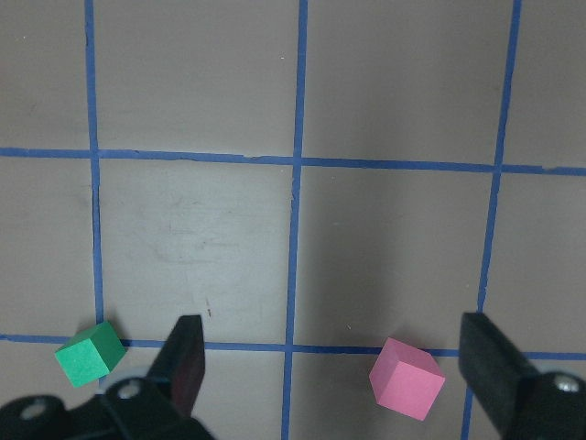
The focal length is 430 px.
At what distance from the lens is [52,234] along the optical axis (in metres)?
0.514

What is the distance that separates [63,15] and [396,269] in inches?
18.95

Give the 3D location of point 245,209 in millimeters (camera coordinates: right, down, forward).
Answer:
(-65, -11, 512)

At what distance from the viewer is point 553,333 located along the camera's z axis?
0.542 metres

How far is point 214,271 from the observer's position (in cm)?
52.4

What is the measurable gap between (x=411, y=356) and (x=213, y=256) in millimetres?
265

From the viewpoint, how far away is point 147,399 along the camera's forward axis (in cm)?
9.6

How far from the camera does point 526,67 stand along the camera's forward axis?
0.490m

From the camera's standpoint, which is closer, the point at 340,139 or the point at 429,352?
the point at 340,139

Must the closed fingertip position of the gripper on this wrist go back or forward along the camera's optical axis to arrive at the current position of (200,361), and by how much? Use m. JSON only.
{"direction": "back", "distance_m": 0.021}

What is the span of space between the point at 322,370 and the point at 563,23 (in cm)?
50.0

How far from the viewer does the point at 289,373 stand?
21.52 inches

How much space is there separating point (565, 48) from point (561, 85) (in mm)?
42

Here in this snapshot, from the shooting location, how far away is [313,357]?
54.3cm

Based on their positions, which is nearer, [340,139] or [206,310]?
[340,139]

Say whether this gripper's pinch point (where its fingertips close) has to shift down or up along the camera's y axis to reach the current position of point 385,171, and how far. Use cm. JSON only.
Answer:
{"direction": "up", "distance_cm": 9.4}

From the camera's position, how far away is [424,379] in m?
0.483

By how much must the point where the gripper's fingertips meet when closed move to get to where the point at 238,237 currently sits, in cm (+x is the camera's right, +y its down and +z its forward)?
(-8.6, -1.6, 35.8)

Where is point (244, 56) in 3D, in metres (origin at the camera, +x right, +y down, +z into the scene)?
(-0.063, -0.183, 0.483)

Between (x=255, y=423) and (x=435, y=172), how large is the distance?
392 mm

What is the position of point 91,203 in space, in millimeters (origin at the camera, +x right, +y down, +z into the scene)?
(-249, -18, 509)

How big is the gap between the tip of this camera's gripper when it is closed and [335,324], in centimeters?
39.0

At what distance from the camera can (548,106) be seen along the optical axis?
497 millimetres

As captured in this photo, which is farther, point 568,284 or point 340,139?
point 568,284

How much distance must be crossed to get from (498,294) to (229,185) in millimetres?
358
